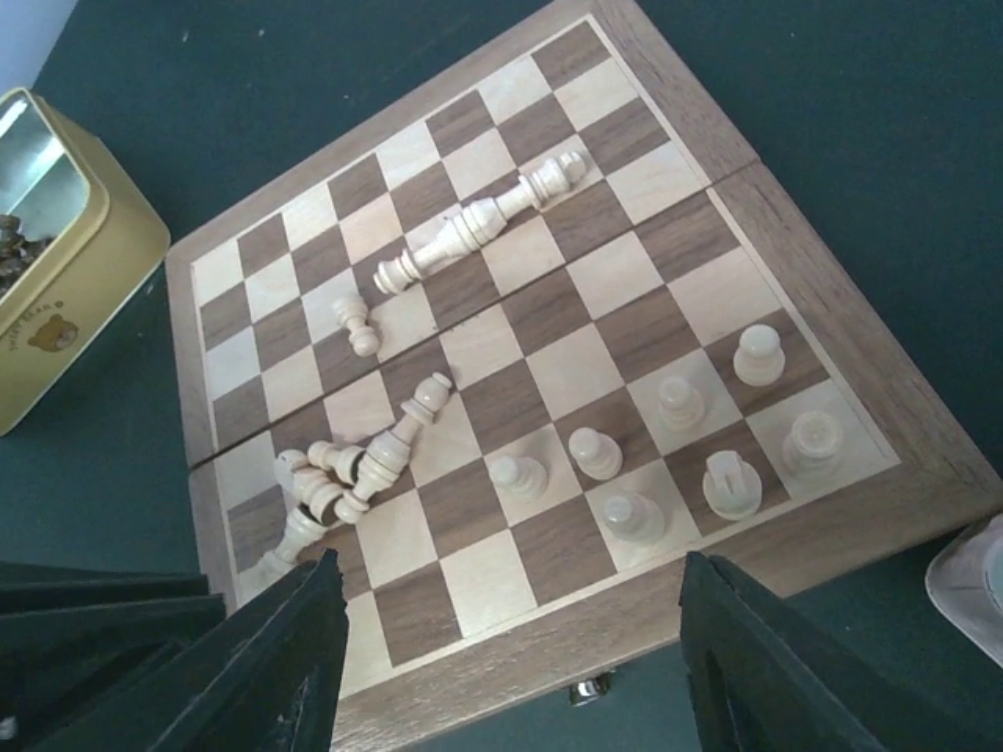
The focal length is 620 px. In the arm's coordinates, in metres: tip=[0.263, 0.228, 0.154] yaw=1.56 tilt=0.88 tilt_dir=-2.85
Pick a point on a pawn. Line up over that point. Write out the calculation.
Pawn: pixel (760, 359)
Where the gripper would land: (638, 604)
Gap right in the image ~ 0.048 m
Gap up in the image ~ 0.072 m
Image right, in the arm's axes = (cos(yaw), sin(yaw)) = (cos(1.56), sin(1.56)) = (0.011, 1.000)
Image up, in the arm's axes = (-sin(yaw), cos(yaw)) = (-1.000, 0.011)
Move = gap right * image right + gap up * image up = 0.048 * (0.011, 1.000) + 0.072 * (-1.000, 0.011) = (-0.071, 0.049) m
Goal = tip + move = (0.263, 0.228) + (-0.071, 0.049) = (0.192, 0.277) m
Distance to move = sqrt((-0.071)**2 + 0.049**2) = 0.086 m
Lined up before moving (within 0.02 m)? 0.086 >= 0.02, so no
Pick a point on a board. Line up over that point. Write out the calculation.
Board: pixel (618, 289)
Where the gripper would land: (638, 604)
Gap right in the image ~ 0.003 m
Gap up in the image ~ 0.116 m
Image right, in the arm's axes = (cos(yaw), sin(yaw)) = (cos(1.56), sin(1.56)) = (0.011, 1.000)
Image up, in the arm's axes = (-sin(yaw), cos(yaw)) = (-1.000, 0.011)
Move = gap right * image right + gap up * image up = 0.003 * (0.011, 1.000) + 0.116 * (-1.000, 0.011) = (-0.116, 0.004) m
Goal = tip + move = (0.263, 0.228) + (-0.116, 0.004) = (0.147, 0.232) m
Distance to move = sqrt((-0.116)**2 + 0.004**2) = 0.116 m
Lined up before moving (within 0.02 m)? 0.116 >= 0.02, so no
